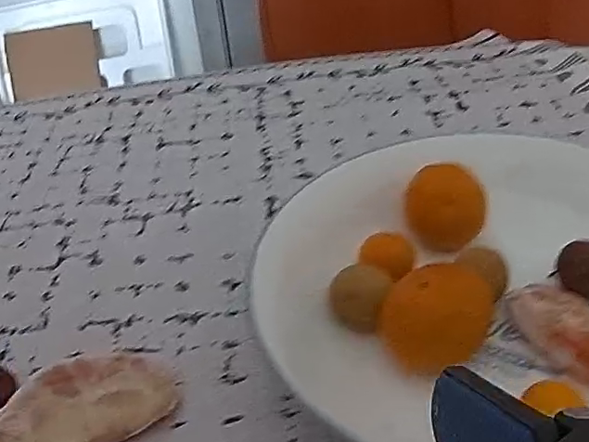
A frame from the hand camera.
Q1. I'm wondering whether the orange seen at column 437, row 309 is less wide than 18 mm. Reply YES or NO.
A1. NO

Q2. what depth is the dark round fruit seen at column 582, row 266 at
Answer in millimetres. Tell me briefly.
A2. Roughly 255 mm.

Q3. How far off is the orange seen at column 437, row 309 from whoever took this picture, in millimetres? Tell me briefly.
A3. Maybe 234 mm.

